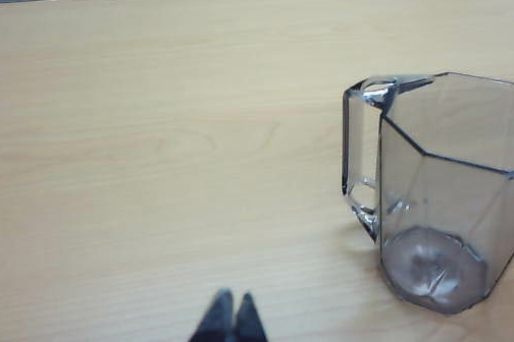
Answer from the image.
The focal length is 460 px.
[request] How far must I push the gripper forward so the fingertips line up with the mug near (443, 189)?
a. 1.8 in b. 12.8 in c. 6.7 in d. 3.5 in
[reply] d
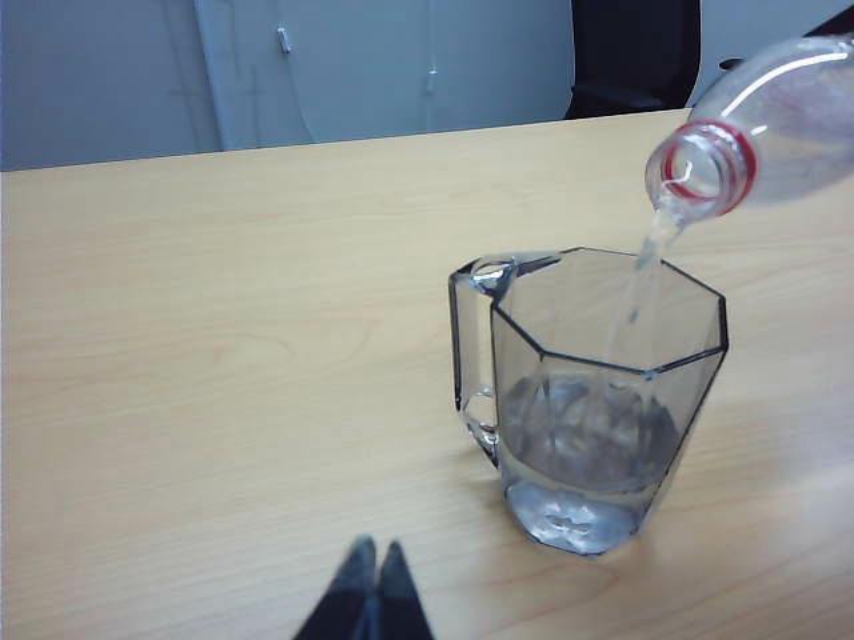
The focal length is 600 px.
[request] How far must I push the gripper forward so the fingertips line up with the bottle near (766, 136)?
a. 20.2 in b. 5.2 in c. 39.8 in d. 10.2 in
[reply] b
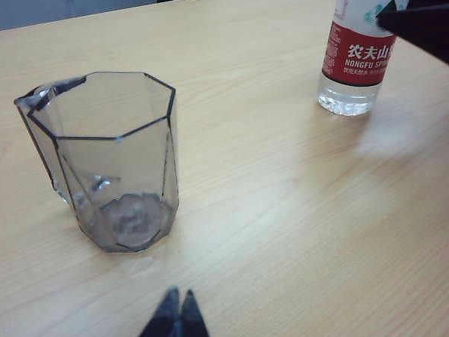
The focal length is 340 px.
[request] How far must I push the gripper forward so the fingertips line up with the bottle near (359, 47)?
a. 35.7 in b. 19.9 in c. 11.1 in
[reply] c
